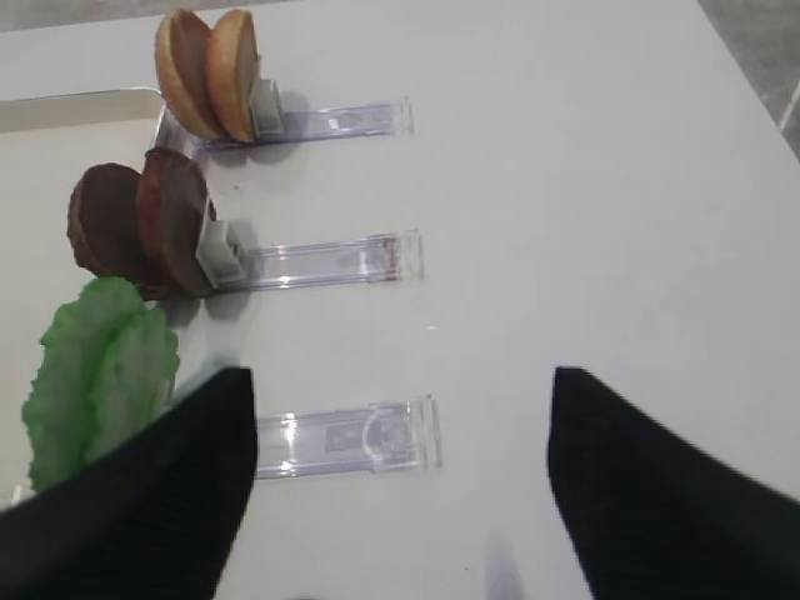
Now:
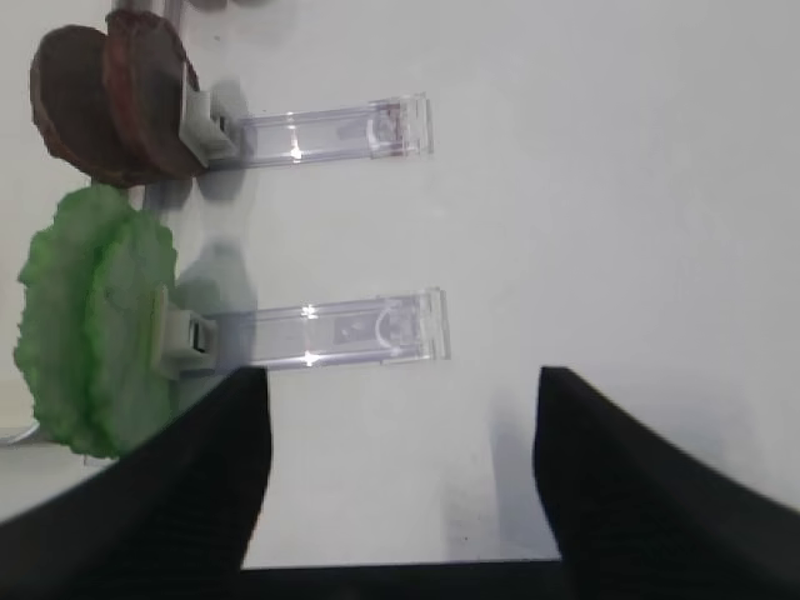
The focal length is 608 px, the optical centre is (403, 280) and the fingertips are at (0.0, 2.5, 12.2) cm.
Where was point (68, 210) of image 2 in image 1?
[92, 291]
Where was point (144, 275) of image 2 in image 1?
[150, 367]
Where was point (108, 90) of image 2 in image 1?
[139, 207]
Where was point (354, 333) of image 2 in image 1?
[346, 441]
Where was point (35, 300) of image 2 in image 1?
[51, 361]
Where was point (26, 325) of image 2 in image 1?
[39, 383]
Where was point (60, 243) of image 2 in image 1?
[82, 316]
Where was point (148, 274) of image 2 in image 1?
[153, 368]
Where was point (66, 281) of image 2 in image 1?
[81, 352]
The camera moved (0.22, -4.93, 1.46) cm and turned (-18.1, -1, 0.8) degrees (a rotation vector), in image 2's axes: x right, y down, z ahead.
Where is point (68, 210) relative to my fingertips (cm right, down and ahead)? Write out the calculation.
Match in image 1: (92, 291)
Lens distortion: small
Corrected for the turn = (92, 291) rotated by (18.1, 1, -0.8) degrees = (91, 99)
Shift in y = 99 - 210 = -111 px
Pixels from centre = 99 - 280 = -181 px
Depth = (focal length * move down - pixels from centre * move ahead) / shift = (608 * (-4.93) - (-181) * 1.46) / (-111) = (-2997.44 - (-264.26)) / (-111) = -2733.18 / (-111) = 24.6 cm
Right of the camera = (x - centre x) * depth / focal length = (68 - 403) * 24.6 / 608 = -13.6 cm
Down from the camera = (y - centre y) * depth / focal length = (210 - 280) * 24.6 / 608 = -2.8 cm
From the fingertips = (right, down, depth) - fingertips = (-13.6, -2.8, 24.6) - (0.0, 2.5, 12.2) = (-13.6, -5.3, 12.4) cm
Is that point where the fingertips would close? no
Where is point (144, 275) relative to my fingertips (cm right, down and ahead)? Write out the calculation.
Match in image 1: (150, 367)
Lens distortion: small
Corrected for the turn = (150, 367) rotated by (18.1, 1, -0.8) degrees = (161, 177)
Shift in y = 177 - 275 = -98 px
Pixels from centre = 177 - 280 = -103 px
Depth = (focal length * move down - pixels from centre * move ahead) / shift = (608 * (-4.93) - (-103) * 1.46) / (-98) = (-2997.44 - (-150.38)) / (-98) = -2847.06 / (-98) = 29.1 cm
Right of the camera = (x - centre x) * depth / focal length = (144 - 403) * 29.1 / 608 = -12.4 cm
Down from the camera = (y - centre y) * depth / focal length = (275 - 280) * 29.1 / 608 = -0.2 cm
From the fingertips = (right, down, depth) - fingertips = (-12.4, -0.2, 29.1) - (0.0, 2.5, 12.2) = (-12.4, -2.7, 16.9) cm
Is that point where the fingertips would close? no
